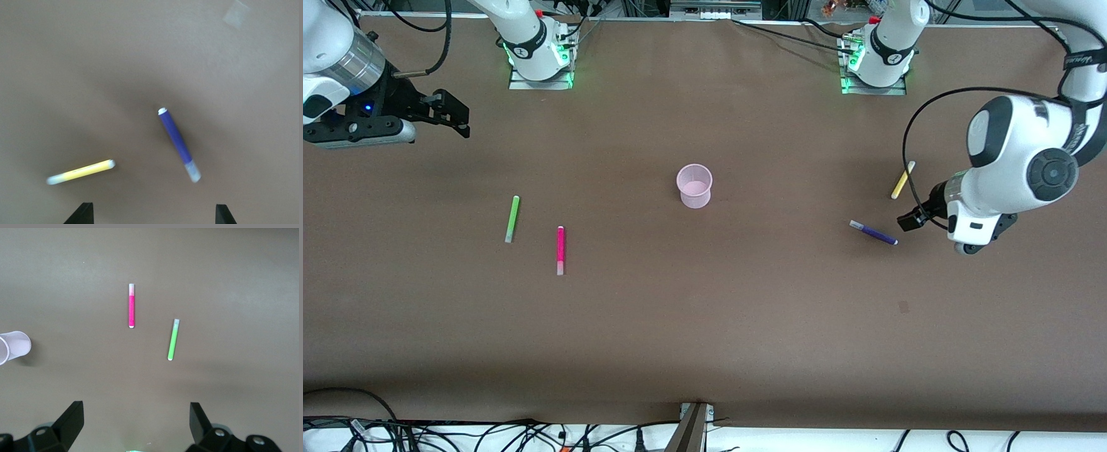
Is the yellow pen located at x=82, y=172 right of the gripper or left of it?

left

